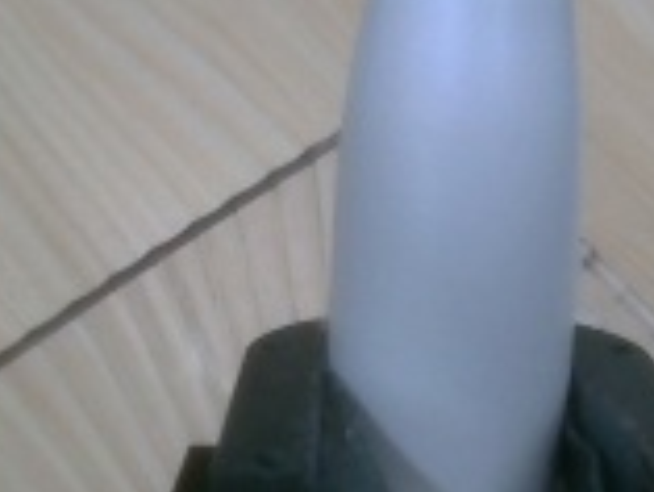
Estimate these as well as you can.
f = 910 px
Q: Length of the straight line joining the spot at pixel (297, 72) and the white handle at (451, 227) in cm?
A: 21.2
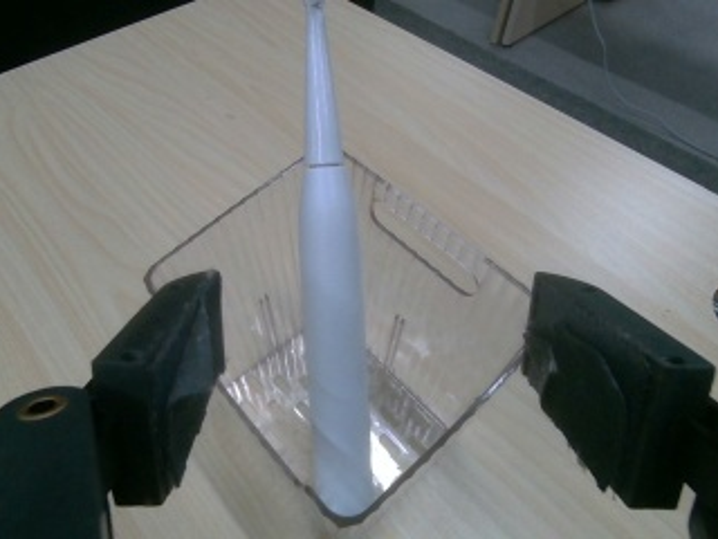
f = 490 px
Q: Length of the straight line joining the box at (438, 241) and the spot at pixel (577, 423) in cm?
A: 9.9
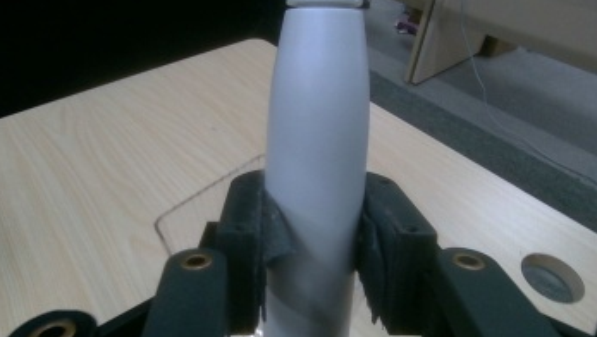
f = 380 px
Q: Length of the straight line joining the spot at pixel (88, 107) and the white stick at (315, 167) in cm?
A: 50.0
